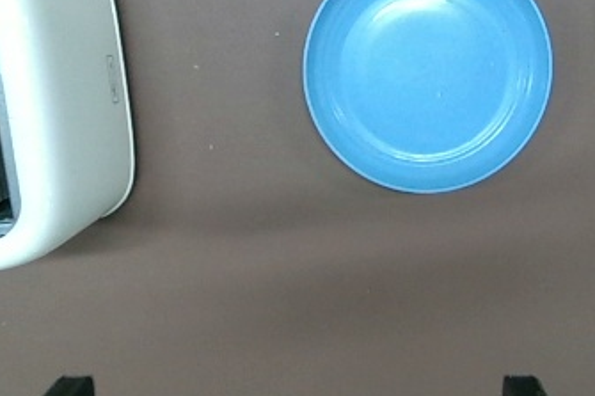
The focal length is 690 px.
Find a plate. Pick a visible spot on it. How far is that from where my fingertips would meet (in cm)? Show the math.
Where the fingertips would meet: pixel (301, 389), depth: about 16.4 cm
Plate: pixel (428, 50), depth: about 56.4 cm
Forward = object depth - fingertip depth = 56.4 - 16.4 = 40.0 cm
Right of the fingertips: about 7.9 cm
Down from the fingertips: about -12.7 cm
Straight-line distance = sqrt(forward^2 + right^2 + down^2) = sqrt(40.0^2 + 7.9^2 + (-12.7)^2) = 42.7 cm
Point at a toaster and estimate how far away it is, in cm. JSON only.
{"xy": [6, 11], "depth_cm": 41.1}
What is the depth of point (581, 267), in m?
0.59
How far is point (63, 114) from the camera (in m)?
0.44
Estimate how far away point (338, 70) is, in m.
0.56
